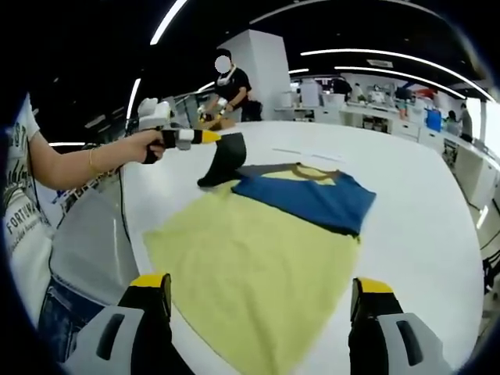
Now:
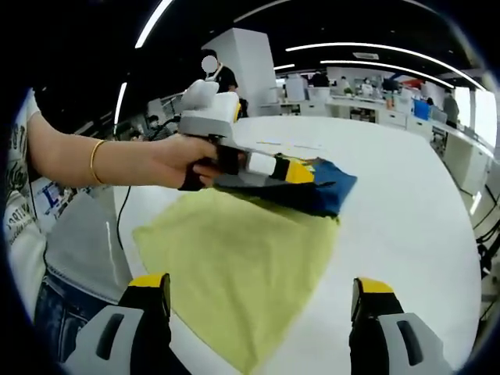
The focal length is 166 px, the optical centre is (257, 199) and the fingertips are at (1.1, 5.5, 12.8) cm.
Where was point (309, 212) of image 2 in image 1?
[329, 228]
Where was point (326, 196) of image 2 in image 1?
[347, 213]
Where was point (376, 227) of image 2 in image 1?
[394, 247]
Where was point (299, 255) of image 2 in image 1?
[319, 272]
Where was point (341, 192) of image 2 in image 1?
[360, 209]
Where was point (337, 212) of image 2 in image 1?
[358, 231]
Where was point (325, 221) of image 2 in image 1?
[346, 239]
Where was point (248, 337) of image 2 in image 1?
[269, 354]
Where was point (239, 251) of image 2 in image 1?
[256, 263]
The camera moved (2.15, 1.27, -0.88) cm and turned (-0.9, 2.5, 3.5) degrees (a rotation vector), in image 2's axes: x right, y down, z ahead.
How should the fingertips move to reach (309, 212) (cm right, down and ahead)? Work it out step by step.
Same point in image 1: (329, 228)
Lens distortion: too large to triangulate
Estimated depth ≈ 25.6 cm
Right of the camera ≈ 8.3 cm
Down from the camera ≈ 2.0 cm
Offset = (right, down, depth) - fingertips = (8.3, 2.0, 25.6) - (1.1, 5.5, 12.8) = (7.2, -3.5, 12.8) cm
Would closing now pinch that exact spot? no
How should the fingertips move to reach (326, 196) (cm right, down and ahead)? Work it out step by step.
Same point in image 1: (347, 213)
Lens distortion: too large to triangulate
Estimated depth ≈ 27.0 cm
Right of the camera ≈ 11.9 cm
Down from the camera ≈ -0.6 cm
Offset = (right, down, depth) - fingertips = (11.9, -0.6, 27.0) - (1.1, 5.5, 12.8) = (10.8, -6.1, 14.2) cm
Would closing now pinch that exact spot? no
